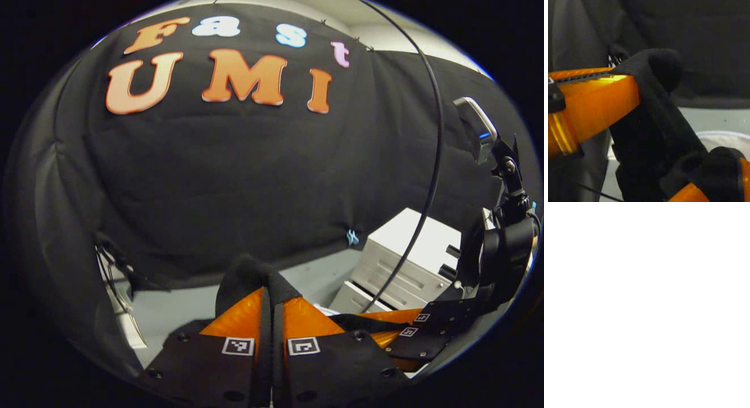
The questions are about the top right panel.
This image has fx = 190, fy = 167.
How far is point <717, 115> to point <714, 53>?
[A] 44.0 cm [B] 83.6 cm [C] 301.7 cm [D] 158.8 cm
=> [A] 44.0 cm
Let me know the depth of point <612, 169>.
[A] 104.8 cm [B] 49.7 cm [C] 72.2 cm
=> [A] 104.8 cm
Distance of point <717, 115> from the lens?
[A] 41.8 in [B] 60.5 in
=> [A] 41.8 in
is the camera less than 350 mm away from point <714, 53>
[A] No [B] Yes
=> [A] No
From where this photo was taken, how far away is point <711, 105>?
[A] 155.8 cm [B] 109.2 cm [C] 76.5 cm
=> [B] 109.2 cm
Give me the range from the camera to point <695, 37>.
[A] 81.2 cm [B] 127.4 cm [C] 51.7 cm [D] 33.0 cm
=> [A] 81.2 cm
